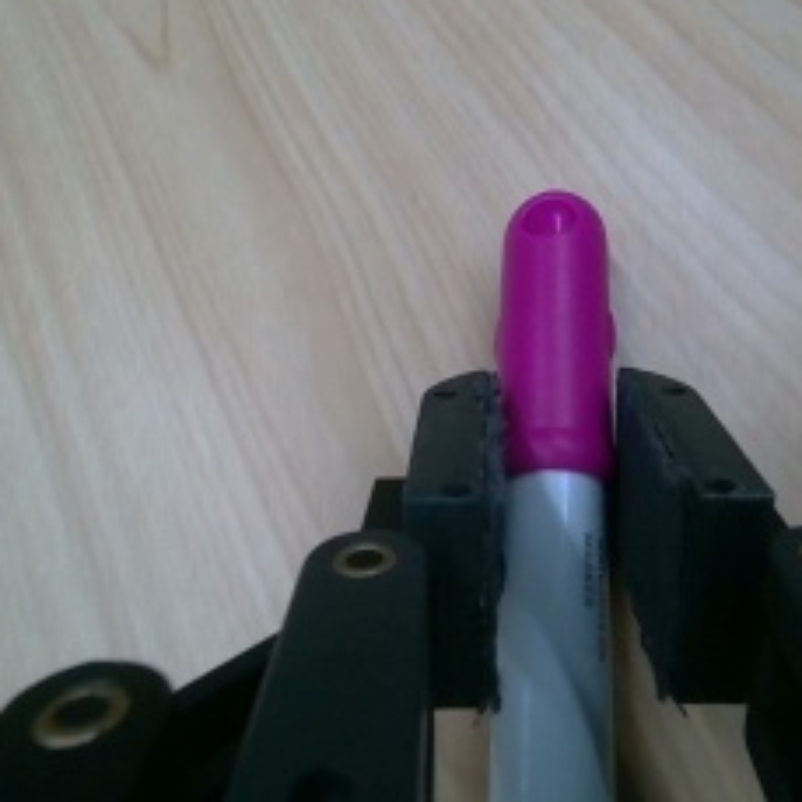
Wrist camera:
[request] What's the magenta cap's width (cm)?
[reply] 1.5
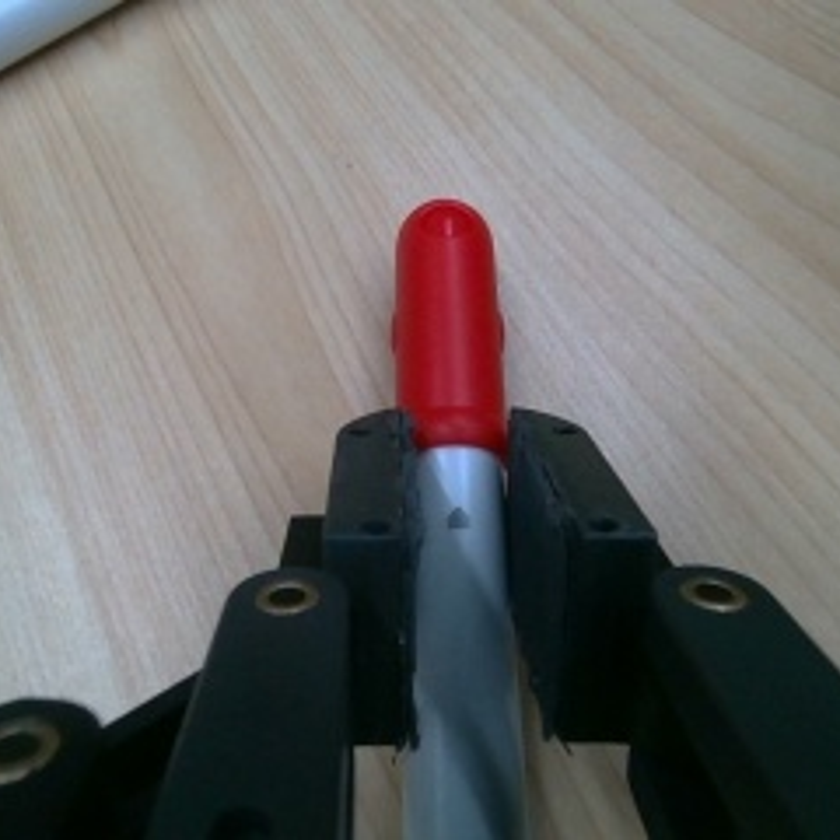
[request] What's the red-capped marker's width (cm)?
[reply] 1.5
